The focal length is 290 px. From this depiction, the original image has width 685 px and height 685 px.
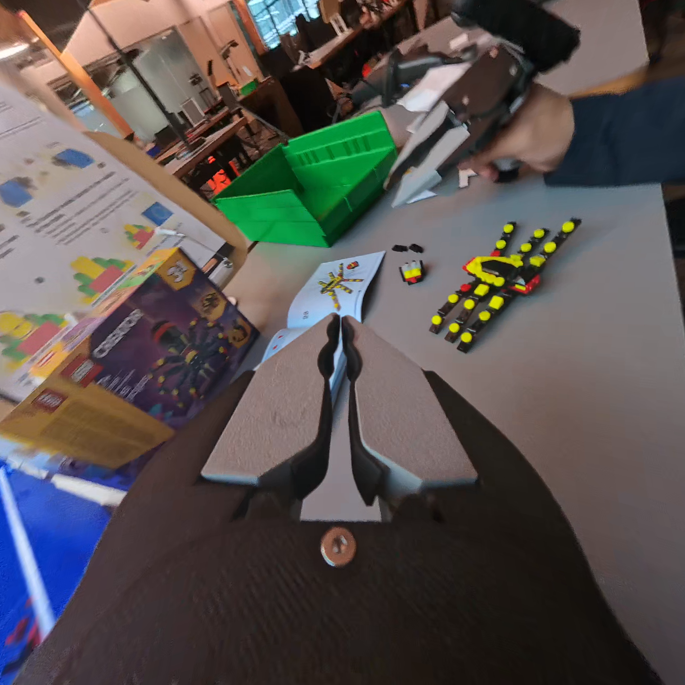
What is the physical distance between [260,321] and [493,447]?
0.375 m

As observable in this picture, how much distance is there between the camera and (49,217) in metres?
0.316

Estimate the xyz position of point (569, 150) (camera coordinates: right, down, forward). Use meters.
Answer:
(0.230, -0.194, 0.295)

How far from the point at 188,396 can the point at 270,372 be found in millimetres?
259

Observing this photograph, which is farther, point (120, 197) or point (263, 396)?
point (120, 197)

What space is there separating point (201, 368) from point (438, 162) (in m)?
0.332

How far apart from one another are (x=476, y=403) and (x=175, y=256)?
0.994ft

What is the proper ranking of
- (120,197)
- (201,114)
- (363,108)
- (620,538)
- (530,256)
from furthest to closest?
(201,114) → (363,108) → (120,197) → (530,256) → (620,538)

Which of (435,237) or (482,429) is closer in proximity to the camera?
(482,429)

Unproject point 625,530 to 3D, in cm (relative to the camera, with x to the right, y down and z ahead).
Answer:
(14.1, 9.4, 14.4)

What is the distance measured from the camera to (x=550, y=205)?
0.309 meters

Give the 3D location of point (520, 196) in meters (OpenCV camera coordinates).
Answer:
(0.208, -0.170, 0.340)

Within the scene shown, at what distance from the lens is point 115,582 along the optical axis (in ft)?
0.159

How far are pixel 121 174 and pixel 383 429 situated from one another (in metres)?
0.474

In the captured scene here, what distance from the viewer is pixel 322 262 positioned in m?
0.442

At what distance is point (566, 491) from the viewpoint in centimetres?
16.2

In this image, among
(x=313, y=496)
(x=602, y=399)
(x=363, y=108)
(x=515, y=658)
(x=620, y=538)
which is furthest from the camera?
(x=363, y=108)

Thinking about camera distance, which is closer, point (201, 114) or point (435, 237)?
point (435, 237)

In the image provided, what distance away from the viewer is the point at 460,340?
0.252 meters

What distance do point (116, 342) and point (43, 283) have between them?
0.138 meters

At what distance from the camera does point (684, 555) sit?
0.131m

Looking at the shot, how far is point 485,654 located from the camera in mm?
39

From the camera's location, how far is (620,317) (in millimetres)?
208
